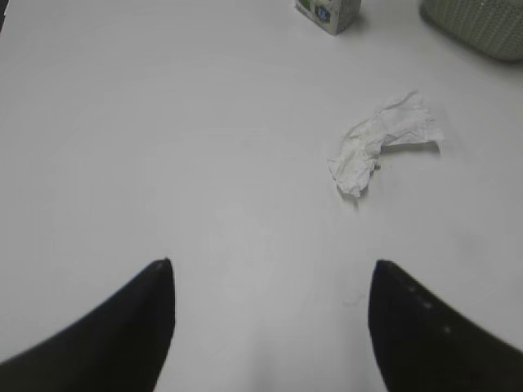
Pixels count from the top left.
the sage-green basket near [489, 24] height off gripper centerline, wrist view	Up by 8.0 cm.
the white waste paper wad forward offset from the fingertips along the tool axis	26.4 cm.
the white waste paper wad left or right of hand	Right.
the sage-green basket approach depth from the gripper tips	30.9 cm.
the sage-green basket offset from gripper (L/R)	Right by 20.8 cm.
